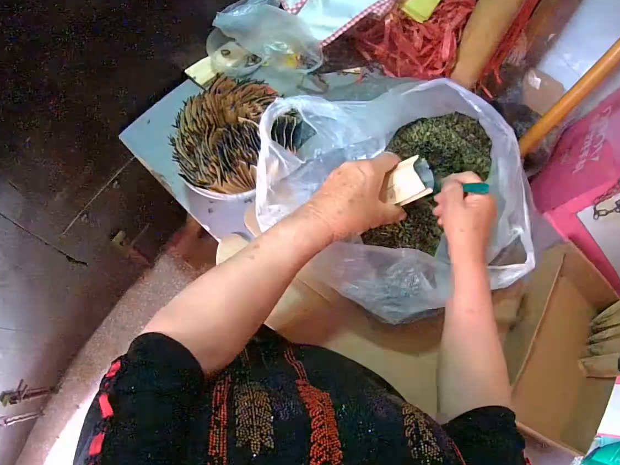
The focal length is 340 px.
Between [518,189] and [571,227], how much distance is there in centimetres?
28.6

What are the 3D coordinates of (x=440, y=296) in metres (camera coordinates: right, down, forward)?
(0.161, 0.079, 0.395)

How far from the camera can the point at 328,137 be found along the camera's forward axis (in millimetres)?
381

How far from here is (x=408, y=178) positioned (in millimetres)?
346

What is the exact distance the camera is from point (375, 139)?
1.403 ft

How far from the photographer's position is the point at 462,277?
356mm

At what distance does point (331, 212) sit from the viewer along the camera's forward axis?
0.32 metres

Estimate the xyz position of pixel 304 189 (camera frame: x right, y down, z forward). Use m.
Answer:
(-0.008, -0.055, 0.434)

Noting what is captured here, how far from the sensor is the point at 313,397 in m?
0.25

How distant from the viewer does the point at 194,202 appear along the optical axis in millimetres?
480

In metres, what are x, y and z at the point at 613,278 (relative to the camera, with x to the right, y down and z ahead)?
(0.645, 0.088, 0.503)

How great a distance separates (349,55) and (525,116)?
55.0 centimetres

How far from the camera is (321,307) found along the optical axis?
451 millimetres

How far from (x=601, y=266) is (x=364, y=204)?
23.17 inches

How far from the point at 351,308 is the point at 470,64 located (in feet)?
1.65

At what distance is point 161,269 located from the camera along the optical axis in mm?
878

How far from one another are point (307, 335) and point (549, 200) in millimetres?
788
